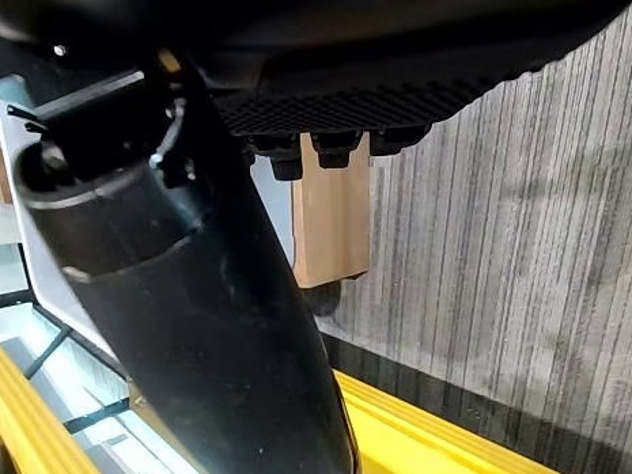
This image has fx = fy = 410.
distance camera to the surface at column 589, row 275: 0.610m.
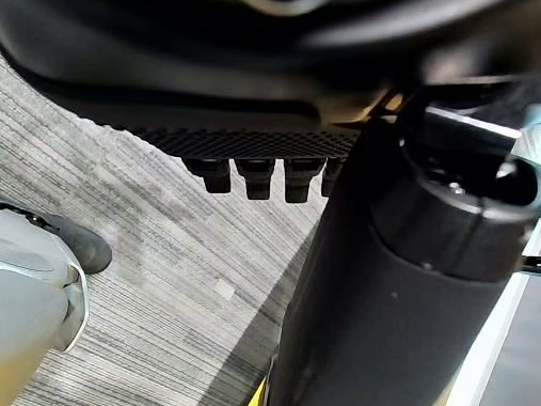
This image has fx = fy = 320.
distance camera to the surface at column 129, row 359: 0.562m.
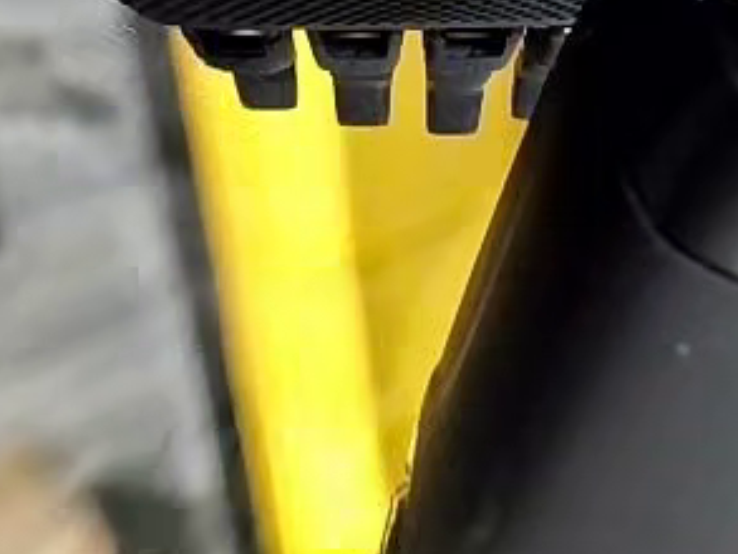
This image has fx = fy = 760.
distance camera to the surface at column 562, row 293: 0.073m.
